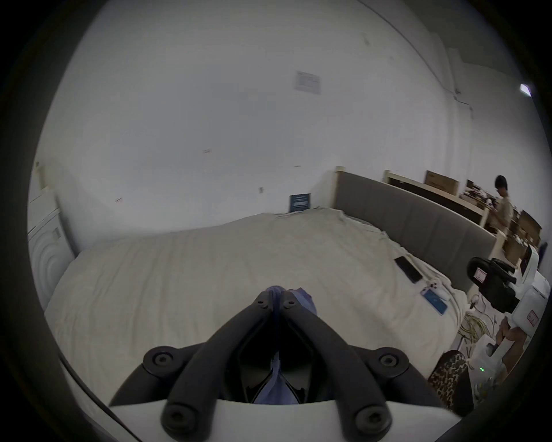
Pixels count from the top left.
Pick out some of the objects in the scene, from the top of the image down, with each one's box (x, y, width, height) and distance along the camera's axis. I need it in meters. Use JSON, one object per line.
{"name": "dark blue box", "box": [289, 194, 21, 18], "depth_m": 1.259}
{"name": "black smartphone", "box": [394, 256, 28, 27], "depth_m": 0.623}

